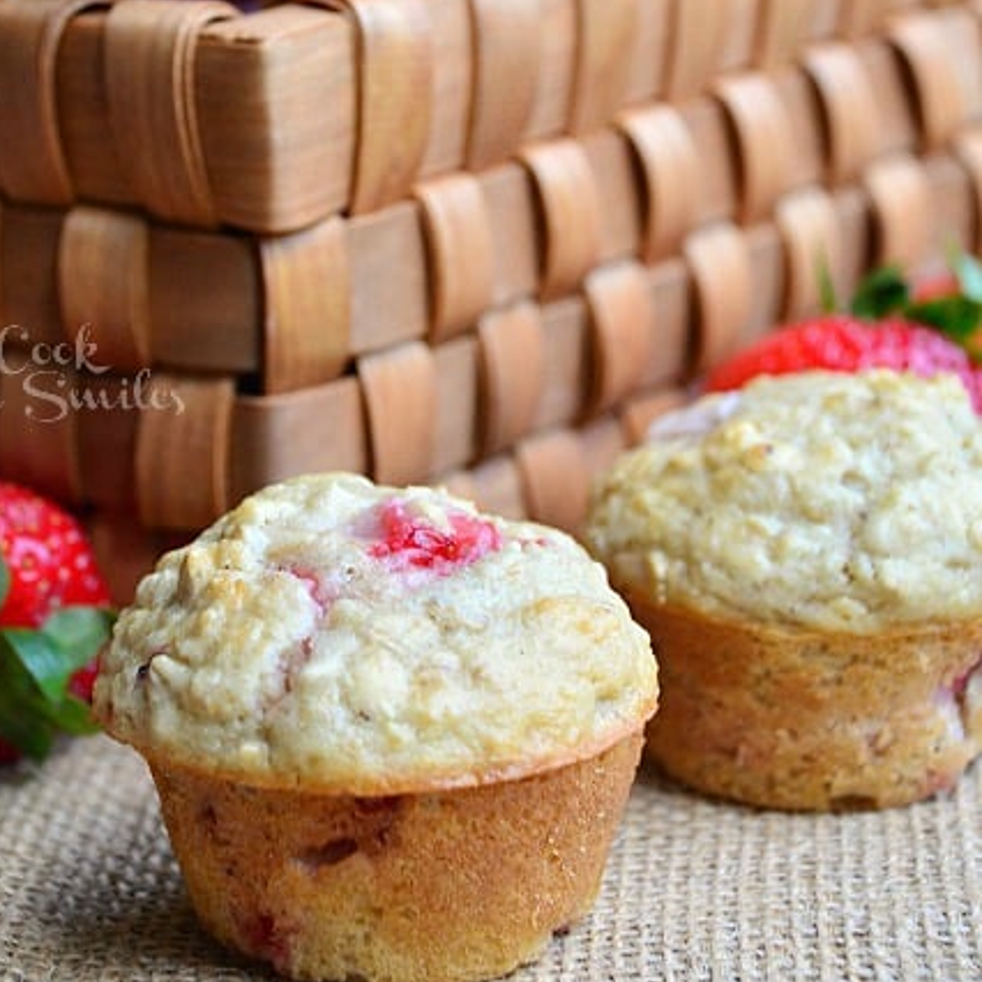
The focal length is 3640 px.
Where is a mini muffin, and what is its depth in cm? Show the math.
Pixel: (381, 729)
Edge pixels: (137, 595), (607, 854)
Span in pixels = √((607 - 137)² + (854 - 595)²) = 537 px
Physical span ≈ 4.8 cm
Distance from the camera = focal length × physical span / span in pixels = 3640 × 4.8 / 537 = 32.5 cm
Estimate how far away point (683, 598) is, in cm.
35.6
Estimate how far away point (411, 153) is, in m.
0.377
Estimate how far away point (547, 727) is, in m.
0.322
